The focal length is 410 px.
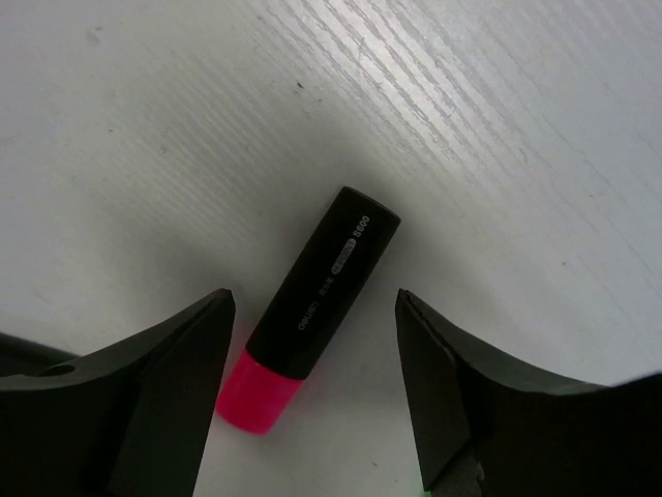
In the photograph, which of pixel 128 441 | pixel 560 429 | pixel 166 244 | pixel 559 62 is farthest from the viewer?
pixel 166 244

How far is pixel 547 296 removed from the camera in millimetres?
157

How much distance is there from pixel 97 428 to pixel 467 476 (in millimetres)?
66

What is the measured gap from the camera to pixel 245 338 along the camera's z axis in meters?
0.167

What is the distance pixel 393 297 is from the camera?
15.9 cm

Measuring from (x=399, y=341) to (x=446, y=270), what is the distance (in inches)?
1.29

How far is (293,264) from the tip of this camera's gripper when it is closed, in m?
0.017

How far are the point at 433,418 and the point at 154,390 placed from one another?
65 millimetres

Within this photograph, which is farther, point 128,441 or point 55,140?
point 55,140

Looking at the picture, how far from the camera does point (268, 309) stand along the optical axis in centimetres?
15.4

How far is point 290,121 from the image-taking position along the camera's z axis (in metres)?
0.140

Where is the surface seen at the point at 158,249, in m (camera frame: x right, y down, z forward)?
(-0.067, -0.002, 0.156)

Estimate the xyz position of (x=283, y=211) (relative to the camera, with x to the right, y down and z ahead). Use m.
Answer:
(-0.018, -0.016, 0.150)

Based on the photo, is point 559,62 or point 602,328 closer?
point 559,62

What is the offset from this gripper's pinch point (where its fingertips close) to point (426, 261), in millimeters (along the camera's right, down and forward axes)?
(43, -14, 5)

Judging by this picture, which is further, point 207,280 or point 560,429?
point 207,280

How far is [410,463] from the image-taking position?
7.28 inches

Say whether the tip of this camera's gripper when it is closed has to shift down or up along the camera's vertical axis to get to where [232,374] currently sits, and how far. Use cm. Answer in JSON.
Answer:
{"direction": "down", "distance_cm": 3.1}

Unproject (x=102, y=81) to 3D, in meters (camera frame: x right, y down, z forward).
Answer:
(-0.078, -0.059, 0.137)

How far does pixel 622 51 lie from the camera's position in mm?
130

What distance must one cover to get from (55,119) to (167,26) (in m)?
0.053

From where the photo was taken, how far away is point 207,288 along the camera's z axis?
0.160 meters

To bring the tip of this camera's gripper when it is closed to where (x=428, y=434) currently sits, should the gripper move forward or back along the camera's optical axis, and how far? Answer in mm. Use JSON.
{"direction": "back", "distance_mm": 45}

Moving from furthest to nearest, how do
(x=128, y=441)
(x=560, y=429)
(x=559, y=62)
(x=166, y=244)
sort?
(x=166, y=244) > (x=559, y=62) > (x=128, y=441) > (x=560, y=429)

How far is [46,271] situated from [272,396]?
0.339 ft

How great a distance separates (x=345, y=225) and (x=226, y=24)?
3.01 inches

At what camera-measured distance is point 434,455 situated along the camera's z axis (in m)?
0.097
